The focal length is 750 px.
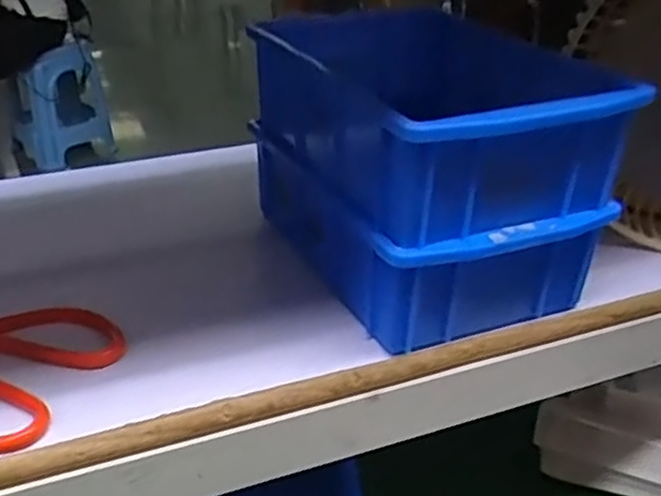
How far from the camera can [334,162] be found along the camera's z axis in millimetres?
391

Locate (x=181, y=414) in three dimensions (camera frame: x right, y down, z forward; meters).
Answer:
(-0.067, 0.075, 0.332)

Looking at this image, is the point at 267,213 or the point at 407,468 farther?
the point at 407,468

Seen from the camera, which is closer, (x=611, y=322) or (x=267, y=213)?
(x=611, y=322)

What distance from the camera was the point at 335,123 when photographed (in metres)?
0.39

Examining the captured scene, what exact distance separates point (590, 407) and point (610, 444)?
0.103ft

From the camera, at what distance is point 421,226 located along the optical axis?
13.36 inches

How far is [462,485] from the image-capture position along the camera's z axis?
0.65 m

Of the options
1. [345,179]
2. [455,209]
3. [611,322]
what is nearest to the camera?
[455,209]

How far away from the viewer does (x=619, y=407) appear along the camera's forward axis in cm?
59.6

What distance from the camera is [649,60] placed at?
1.456ft

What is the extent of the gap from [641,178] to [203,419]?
32.6 cm

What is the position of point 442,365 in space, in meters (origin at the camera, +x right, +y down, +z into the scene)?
(0.057, 0.060, 0.387)

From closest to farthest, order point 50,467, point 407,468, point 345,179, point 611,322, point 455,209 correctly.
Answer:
point 50,467
point 455,209
point 345,179
point 611,322
point 407,468

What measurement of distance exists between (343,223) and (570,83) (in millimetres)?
138

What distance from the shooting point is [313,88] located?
39.8cm

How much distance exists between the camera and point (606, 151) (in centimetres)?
36.5

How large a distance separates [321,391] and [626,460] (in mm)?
332

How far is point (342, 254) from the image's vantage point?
400 millimetres

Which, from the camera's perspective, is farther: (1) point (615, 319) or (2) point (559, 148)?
(1) point (615, 319)

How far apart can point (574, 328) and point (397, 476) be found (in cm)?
30.5

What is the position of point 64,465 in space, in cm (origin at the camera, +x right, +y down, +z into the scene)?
(-11.4, 9.4, 31.4)

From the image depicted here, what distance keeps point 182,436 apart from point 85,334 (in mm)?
80
